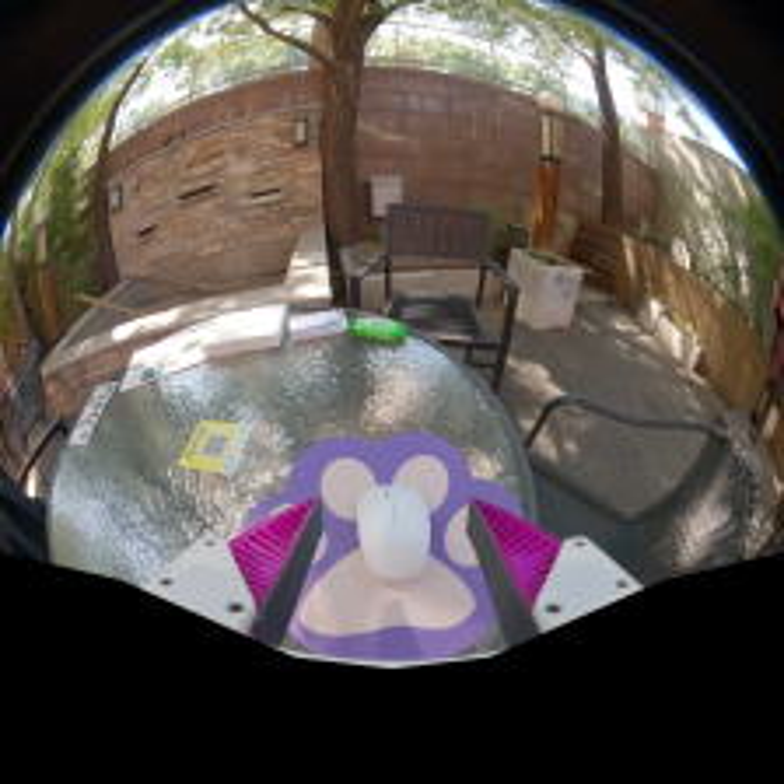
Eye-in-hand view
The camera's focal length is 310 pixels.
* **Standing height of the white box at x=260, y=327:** 2.8 centimetres.
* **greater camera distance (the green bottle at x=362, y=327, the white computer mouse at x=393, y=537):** The green bottle.
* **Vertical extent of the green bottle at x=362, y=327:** 2.1 centimetres.
